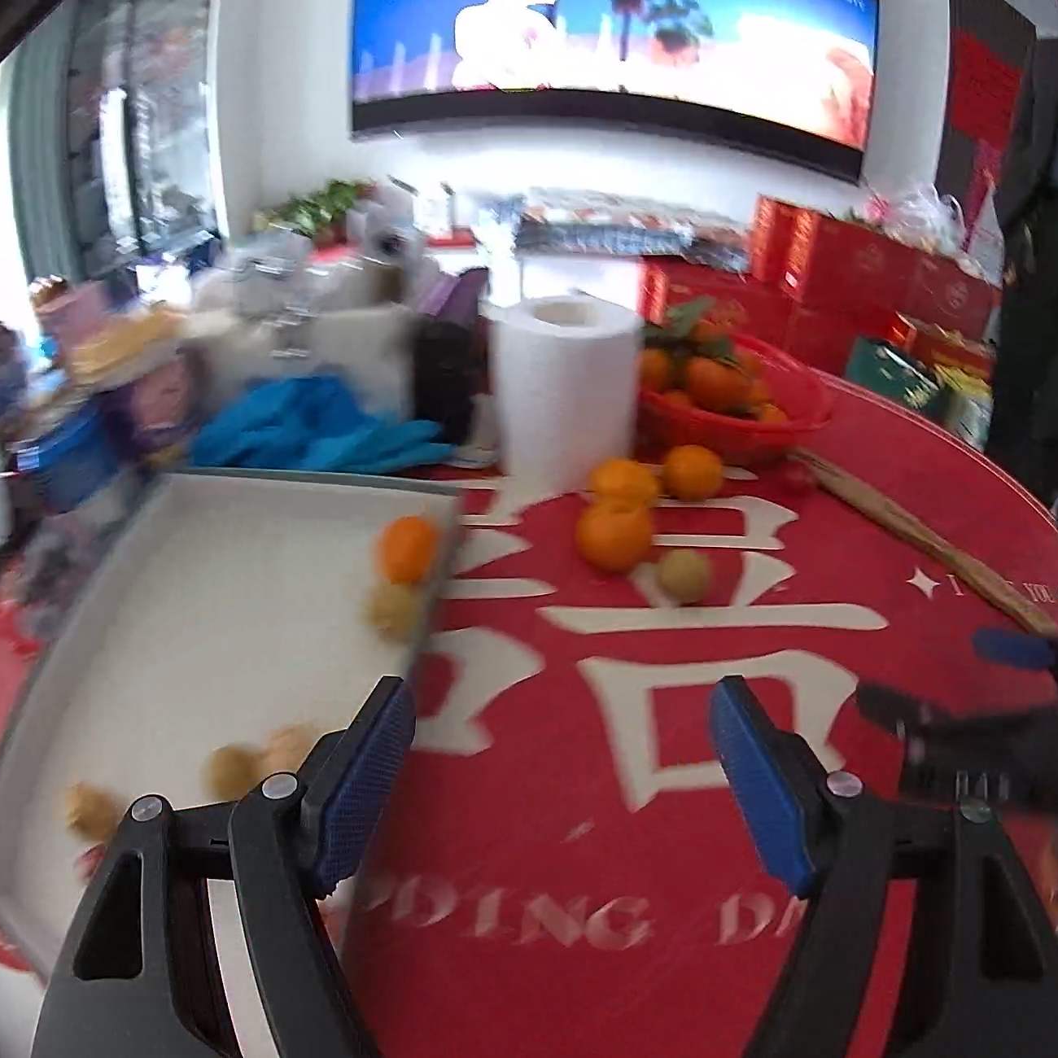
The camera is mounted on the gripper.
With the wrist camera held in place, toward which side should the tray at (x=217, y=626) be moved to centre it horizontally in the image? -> Right
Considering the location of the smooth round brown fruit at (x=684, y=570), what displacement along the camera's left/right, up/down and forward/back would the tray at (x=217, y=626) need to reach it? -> Right 23.2 cm; up 2.9 cm; forward 1.8 cm
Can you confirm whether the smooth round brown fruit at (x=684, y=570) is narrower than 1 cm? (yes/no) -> No
